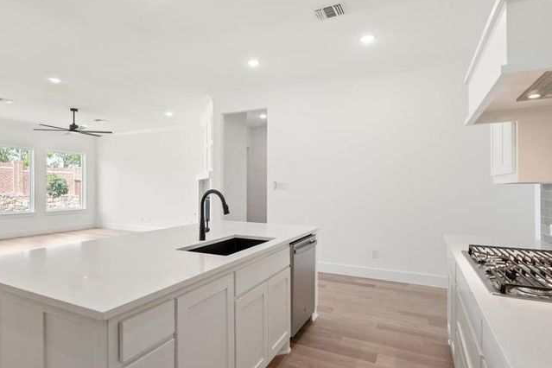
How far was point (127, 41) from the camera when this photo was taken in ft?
11.1

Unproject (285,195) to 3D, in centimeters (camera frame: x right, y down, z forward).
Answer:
(12, 19, 488)

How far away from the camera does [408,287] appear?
4.01m

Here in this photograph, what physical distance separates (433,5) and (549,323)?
109 inches

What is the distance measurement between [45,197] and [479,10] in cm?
944

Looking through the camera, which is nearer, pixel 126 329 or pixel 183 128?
pixel 126 329

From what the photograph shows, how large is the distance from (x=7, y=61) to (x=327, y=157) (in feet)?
14.1

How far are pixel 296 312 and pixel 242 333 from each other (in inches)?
36.0

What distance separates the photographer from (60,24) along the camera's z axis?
3.01 meters

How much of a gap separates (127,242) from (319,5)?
2449 millimetres

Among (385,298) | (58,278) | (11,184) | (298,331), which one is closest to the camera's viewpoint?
(58,278)

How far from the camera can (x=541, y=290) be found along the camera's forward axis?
1.21 meters

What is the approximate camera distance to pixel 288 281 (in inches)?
92.9

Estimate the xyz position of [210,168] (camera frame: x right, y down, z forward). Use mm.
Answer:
(-1137, -262, 5394)

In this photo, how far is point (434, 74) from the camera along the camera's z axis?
4166mm

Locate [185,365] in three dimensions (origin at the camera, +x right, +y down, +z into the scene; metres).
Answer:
(-0.37, 0.74, 1.25)

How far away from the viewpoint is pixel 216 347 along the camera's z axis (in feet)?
4.82

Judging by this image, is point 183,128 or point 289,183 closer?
point 289,183

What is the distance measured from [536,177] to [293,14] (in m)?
2.24

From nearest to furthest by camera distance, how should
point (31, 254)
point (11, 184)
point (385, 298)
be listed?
point (31, 254)
point (385, 298)
point (11, 184)

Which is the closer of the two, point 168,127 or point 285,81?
point 285,81

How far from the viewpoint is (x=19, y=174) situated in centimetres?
749

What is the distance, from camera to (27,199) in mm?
7616
